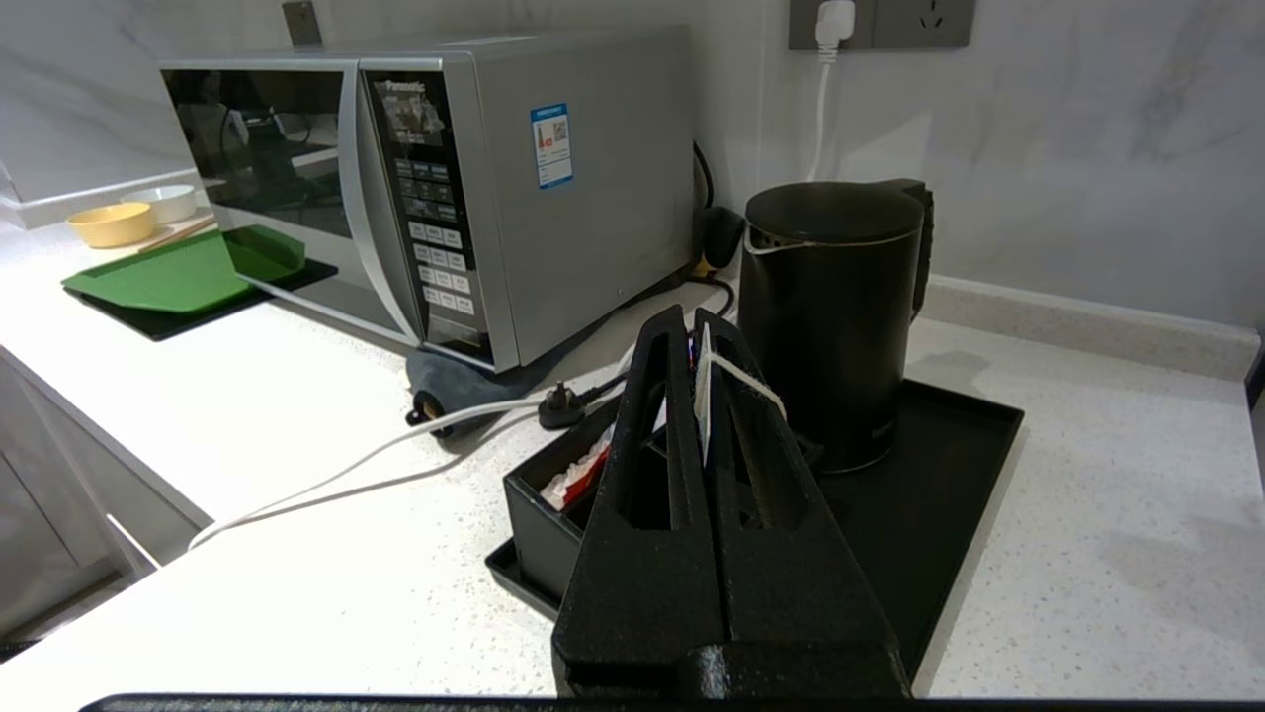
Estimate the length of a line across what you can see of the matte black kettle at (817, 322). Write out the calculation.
Actual size ≈ 11.4 cm
Edge pixels: (738, 316), (907, 329)
Size in the image = √((907 − 738)² + (329 − 316)²) = 169 px
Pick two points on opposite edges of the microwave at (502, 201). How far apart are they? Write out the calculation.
Actual size ≈ 56.3 cm
Edge pixels: (215, 216), (692, 192)
Size in the image = √((692 − 215)² + (216 − 192)²) = 478 px
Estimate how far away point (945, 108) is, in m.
0.588
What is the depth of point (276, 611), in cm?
39.3
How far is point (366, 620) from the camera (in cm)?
38.5
